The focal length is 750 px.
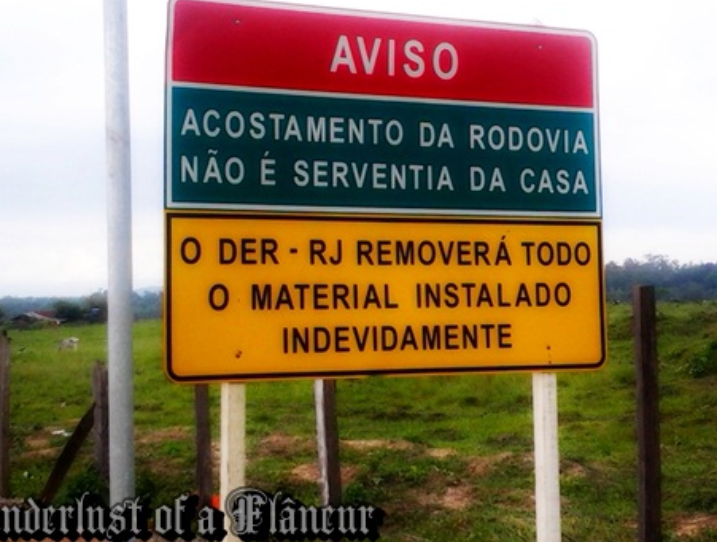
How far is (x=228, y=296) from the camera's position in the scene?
324 cm

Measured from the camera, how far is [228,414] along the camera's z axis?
10.8 feet

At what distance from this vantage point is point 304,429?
41.5 feet

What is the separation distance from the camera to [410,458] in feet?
34.4

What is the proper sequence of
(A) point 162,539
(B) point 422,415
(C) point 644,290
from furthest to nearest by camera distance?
(B) point 422,415, (A) point 162,539, (C) point 644,290

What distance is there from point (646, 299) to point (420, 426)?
8176 millimetres

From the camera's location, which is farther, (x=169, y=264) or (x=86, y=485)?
(x=86, y=485)

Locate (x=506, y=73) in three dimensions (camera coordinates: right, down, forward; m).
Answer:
(0.73, -0.97, 3.64)

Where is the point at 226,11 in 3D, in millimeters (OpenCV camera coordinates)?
(-586, -1150, 3320)

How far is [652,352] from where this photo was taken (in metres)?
5.07

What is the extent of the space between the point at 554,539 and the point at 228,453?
5.12 ft

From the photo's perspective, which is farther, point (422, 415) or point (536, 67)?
point (422, 415)

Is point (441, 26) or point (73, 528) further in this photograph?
point (73, 528)

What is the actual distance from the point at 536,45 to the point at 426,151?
83 cm

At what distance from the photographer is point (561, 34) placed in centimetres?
374

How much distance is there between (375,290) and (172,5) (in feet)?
5.02

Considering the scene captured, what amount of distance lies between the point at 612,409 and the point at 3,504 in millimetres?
9509

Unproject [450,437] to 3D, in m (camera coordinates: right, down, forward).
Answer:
(1.46, 2.63, 11.98)

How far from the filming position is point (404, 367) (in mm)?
3429

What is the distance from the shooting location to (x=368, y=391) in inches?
612

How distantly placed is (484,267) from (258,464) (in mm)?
7572

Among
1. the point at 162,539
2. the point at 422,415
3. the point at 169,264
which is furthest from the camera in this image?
the point at 422,415

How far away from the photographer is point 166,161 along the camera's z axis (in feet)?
10.5
